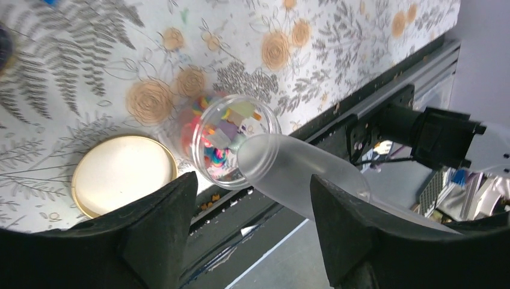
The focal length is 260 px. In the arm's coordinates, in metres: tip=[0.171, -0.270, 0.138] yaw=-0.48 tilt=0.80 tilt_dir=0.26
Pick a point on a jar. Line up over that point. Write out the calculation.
Jar: at (218, 120)
Going straight down, the gripper lands at: (190, 140)
Error right in the picture ≈ 0.026 m
Error up in the picture ≈ 0.013 m
Picture right, in the arm's axes = (cos(yaw), sin(yaw)) = (cos(-0.48), sin(-0.48)) = (0.887, -0.462)
Picture up, in the arm's axes = (-sin(yaw), cos(yaw)) = (0.462, 0.887)
Move = error right × picture right + error up × picture up = 0.026 × (0.887, -0.462) + 0.013 × (0.462, 0.887) = (0.029, 0.000) m
New position = tip + move = (0.171, -0.270) + (0.029, 0.000) = (0.200, -0.270) m
Distance to move = √(0.029² + 0.000²) = 0.029 m
Lined up before moving (within 0.02 m)? 0.029 ≥ 0.02, so no
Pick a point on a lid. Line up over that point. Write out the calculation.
Lid: at (128, 167)
Going straight down, the gripper lands at: (190, 140)
Error right in the picture ≈ -0.044 m
Error up in the picture ≈ -0.028 m
Picture right, in the arm's axes = (cos(yaw), sin(yaw)) = (cos(-0.48), sin(-0.48)) = (0.887, -0.462)
Picture up, in the arm's axes = (-sin(yaw), cos(yaw)) = (0.462, 0.887)
Move = error right × picture right + error up × picture up = -0.044 × (0.887, -0.462) + (-0.028) × (0.462, 0.887) = (-0.052, -0.005) m
New position = tip + move = (0.171, -0.270) + (-0.052, -0.005) = (0.119, -0.275) m
Distance to move = √((-0.052)² + (-0.005)²) = 0.052 m
Lined up before moving (within 0.02 m)? 0.052 ≥ 0.02, so no
